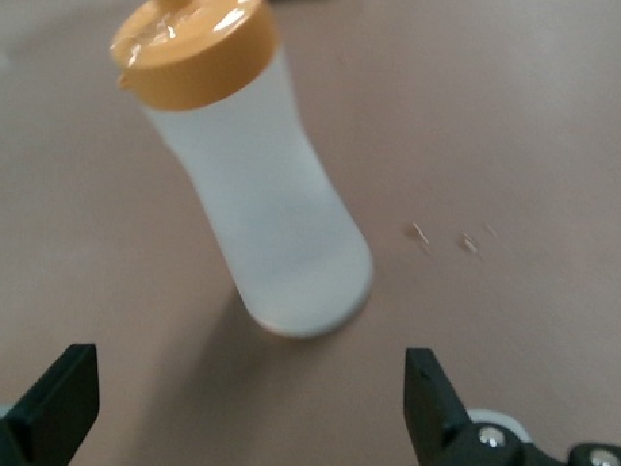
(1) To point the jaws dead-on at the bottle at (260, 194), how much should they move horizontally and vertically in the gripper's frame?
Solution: 0.2 cm to the right, 5.1 cm up
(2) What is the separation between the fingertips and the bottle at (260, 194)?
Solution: 5.1 cm
